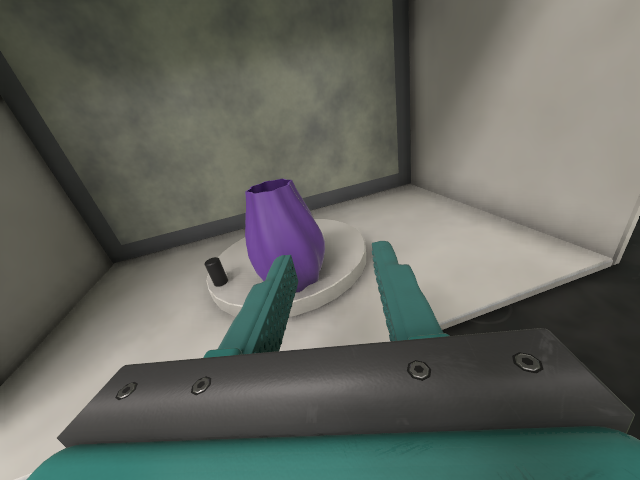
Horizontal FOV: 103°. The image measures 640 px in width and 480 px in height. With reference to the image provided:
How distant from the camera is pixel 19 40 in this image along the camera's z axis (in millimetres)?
304

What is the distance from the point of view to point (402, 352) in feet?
0.190

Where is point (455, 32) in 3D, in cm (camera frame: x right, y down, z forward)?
(17.8, -27.2, 33.2)

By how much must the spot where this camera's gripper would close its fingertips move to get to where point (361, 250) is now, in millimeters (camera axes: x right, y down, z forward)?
(40, -2, 141)

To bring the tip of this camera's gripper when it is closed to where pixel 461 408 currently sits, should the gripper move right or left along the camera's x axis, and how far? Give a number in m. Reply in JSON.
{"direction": "right", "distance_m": 0.017}

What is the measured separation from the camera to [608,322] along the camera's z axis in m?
0.194

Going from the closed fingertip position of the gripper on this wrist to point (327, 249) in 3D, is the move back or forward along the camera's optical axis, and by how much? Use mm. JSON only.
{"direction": "forward", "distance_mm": 157}

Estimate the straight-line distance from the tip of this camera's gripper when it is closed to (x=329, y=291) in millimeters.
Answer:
101

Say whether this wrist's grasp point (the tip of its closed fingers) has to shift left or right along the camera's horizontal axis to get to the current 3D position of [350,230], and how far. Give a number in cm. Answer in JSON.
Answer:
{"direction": "right", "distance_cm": 3.3}

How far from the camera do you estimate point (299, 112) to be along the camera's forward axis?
1.364 feet

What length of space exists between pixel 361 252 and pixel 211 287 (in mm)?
173

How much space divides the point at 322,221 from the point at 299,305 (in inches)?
6.90

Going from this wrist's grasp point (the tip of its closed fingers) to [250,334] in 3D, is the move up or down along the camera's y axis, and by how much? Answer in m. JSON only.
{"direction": "down", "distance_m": 0.021}

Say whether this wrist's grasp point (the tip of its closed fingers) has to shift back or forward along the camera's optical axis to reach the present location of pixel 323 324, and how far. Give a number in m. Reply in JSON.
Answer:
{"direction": "forward", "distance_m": 0.078}

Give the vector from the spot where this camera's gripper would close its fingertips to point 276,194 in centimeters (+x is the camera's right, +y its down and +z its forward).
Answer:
(-4.4, -5.1, 5.7)

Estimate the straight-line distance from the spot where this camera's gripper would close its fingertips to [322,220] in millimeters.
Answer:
243

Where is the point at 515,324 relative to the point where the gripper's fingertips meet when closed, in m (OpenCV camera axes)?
(0.152, 0.055, 0.055)

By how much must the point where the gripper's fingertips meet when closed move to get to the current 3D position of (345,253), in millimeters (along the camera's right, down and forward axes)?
(22, 2, 141)

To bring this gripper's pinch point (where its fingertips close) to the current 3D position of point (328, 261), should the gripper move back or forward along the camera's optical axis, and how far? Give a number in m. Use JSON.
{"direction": "forward", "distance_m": 0.133}

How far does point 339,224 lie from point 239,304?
0.182 m
